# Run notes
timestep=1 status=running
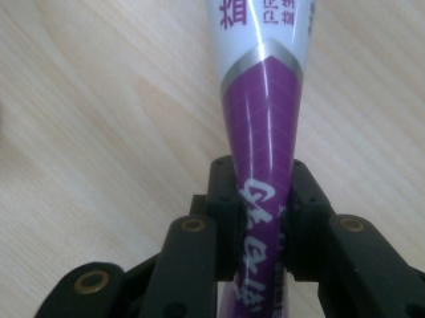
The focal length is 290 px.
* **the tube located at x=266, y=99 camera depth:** 73 millimeters.
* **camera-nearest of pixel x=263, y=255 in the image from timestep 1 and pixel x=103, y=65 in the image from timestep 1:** Pixel x=263, y=255 in the image from timestep 1.
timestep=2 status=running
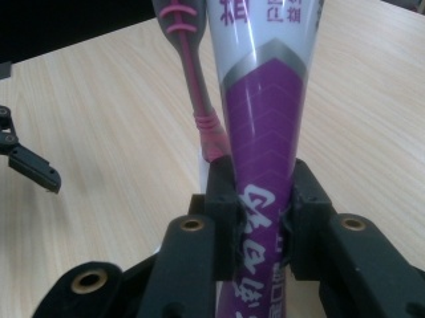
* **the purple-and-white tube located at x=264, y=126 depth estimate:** 75 millimeters.
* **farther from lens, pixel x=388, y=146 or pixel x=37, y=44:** Pixel x=37, y=44.
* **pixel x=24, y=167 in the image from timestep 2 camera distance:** 210 millimeters.
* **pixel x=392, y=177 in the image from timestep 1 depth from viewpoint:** 147 millimeters.
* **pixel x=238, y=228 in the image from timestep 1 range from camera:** 78 millimeters.
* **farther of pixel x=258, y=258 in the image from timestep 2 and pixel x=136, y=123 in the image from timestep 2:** Pixel x=136, y=123 in the image from timestep 2.
